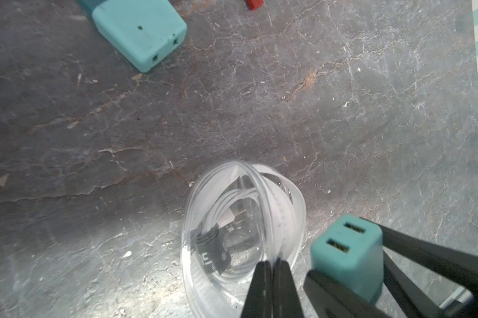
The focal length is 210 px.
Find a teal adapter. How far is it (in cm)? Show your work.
Position in the image: (347, 248)
Edges: (323, 233), (383, 269)
Size in pixels = √((383 − 323)² + (269 − 233)²) = 70 px
Actual size ≈ 4.0 cm
Distance from the camera = focal length × actual size / size in pixels = 210 × 4.0 / 70 = 12.0 cm
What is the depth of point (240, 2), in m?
0.183
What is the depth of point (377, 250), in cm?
11.8
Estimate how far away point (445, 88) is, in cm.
35.4
